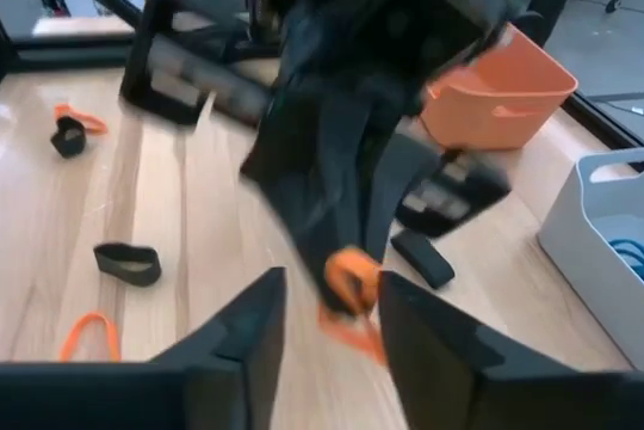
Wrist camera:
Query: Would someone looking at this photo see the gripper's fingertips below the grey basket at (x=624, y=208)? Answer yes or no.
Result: Yes.
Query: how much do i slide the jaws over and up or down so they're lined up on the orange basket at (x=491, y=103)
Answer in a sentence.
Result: 17.8 centimeters right and 2.7 centimeters up should do it.
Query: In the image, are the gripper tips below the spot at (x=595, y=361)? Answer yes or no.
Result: No.
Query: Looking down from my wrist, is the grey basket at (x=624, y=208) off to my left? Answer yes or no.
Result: no
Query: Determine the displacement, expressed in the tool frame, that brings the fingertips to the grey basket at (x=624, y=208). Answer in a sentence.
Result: In the gripper's own frame, the offset from the fingertips to the grey basket at (x=624, y=208) is 29.8 centimeters right, 6.5 centimeters down and 25.0 centimeters forward.
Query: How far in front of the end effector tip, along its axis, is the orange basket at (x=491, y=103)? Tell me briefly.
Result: 29.8 centimeters more.
